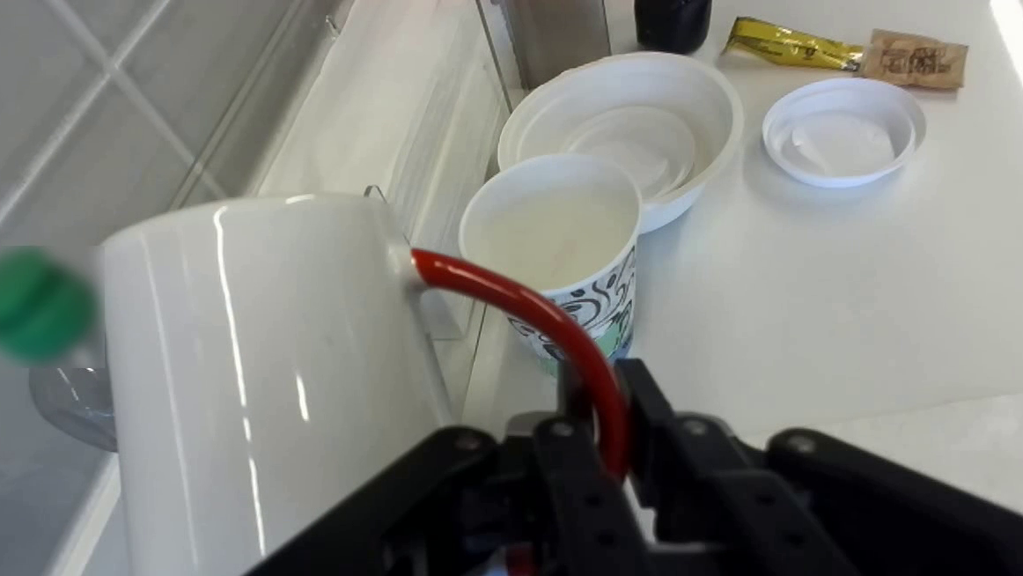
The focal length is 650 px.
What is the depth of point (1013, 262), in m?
0.352
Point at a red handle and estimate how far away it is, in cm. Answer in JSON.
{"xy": [450, 274], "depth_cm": 15.2}
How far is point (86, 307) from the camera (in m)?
0.202
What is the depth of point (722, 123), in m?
0.409
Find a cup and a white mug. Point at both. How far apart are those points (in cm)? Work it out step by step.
Cup: at (552, 217), depth ≈ 34.4 cm
White mug: at (278, 390), depth ≈ 13.5 cm
Difference across the image ≈ 10.5 cm
Depth difference = 34.4 − 13.5 = 20.9 cm
Straight-line distance = √(difference across the image² + depth difference²) = √(10.5² + 20.9²) = 23.4 cm
